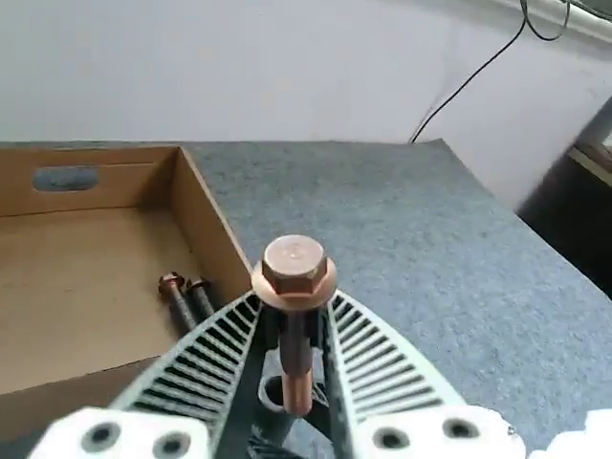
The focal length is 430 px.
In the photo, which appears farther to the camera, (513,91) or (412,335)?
(513,91)

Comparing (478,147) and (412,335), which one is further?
(478,147)

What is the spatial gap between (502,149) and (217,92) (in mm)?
640

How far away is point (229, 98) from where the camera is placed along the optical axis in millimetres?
519

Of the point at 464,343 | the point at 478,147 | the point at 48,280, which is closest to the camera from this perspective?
the point at 48,280

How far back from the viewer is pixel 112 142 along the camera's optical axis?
486 mm

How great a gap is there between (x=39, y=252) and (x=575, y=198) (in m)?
1.32

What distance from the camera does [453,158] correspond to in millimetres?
753

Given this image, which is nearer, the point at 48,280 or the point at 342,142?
the point at 48,280

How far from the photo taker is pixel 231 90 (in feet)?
1.68

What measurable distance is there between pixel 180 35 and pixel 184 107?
0.08 m

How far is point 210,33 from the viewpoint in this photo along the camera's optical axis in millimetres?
453

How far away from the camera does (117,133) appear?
478 millimetres

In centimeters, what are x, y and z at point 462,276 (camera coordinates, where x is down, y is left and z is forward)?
(6.1, -19.1, 50.8)

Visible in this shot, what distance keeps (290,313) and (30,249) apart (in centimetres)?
28.7

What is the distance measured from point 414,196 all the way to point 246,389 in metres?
0.54

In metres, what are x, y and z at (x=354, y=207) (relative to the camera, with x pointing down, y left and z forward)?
(-0.020, -0.067, 0.522)

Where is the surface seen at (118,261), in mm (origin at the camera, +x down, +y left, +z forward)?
(29, 139, 336)

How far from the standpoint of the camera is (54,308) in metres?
0.29

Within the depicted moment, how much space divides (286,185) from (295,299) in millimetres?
400

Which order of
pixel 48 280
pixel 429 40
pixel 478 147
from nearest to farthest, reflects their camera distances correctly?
pixel 48 280 < pixel 429 40 < pixel 478 147

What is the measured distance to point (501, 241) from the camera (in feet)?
1.98

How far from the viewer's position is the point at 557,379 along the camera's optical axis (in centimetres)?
44.4
